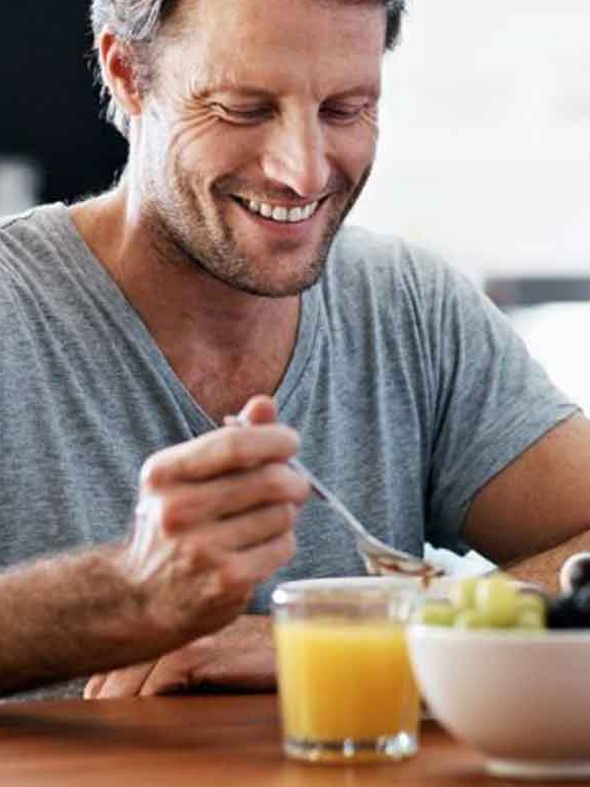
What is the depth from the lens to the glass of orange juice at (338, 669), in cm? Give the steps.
Edge pixels: (348, 577), (348, 762)
Actual size across the line of sight ≈ 9.6 cm
Apparent size = 762 − 577 = 185 px
Focal length ≈ 3990 px
Distance = focal length × actual size ÷ apparent size = 3990 × 9.6 ÷ 185 = 207.0 cm
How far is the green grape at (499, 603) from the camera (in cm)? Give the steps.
Edge pixels: (499, 577), (499, 629)
Actual size across the line of sight ≈ 2.6 cm
Apparent size = 629 − 577 = 52 px
Distance = focal length × actual size ÷ apparent size = 3990 × 2.6 ÷ 52 = 199.5 cm
